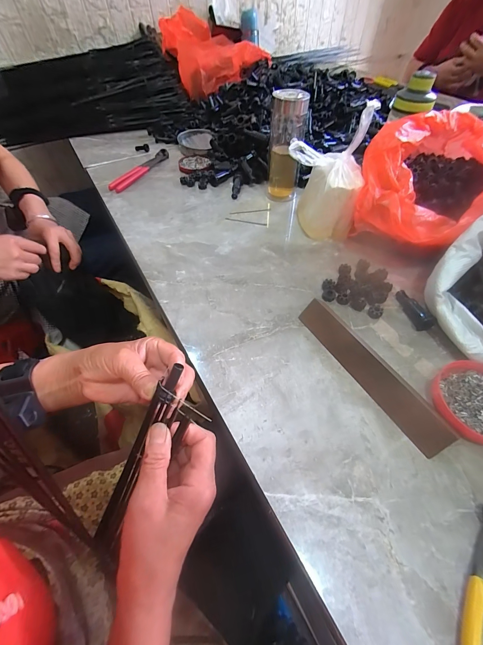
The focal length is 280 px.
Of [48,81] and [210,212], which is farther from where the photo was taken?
[48,81]

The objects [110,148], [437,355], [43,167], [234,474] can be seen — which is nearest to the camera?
[437,355]

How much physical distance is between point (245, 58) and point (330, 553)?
121.3cm

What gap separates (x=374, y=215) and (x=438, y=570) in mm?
425

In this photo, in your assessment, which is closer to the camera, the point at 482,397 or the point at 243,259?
the point at 482,397

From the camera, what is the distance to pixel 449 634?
8.43 inches

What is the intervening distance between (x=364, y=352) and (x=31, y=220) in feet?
2.41

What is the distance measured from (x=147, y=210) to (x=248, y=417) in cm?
48.4

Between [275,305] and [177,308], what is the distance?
0.15 meters

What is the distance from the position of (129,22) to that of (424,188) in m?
1.30

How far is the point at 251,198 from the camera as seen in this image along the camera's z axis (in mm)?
617

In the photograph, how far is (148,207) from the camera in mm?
594

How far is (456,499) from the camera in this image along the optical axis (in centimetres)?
26.7

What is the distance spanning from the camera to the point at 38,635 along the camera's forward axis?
229mm

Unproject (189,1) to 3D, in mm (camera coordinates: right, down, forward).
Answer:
(-200, -1242, 1081)

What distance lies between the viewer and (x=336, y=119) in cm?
74.5

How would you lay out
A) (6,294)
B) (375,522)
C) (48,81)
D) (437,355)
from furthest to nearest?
(48,81)
(6,294)
(437,355)
(375,522)

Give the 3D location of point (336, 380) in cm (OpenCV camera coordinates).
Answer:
(11.7, 7.2, 34.4)

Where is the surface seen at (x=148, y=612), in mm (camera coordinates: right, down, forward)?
(-68, 211, 203)

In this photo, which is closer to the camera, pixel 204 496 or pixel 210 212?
pixel 204 496

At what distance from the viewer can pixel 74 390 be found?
1.015 feet

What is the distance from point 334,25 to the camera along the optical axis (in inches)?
57.76

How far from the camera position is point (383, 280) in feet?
1.44
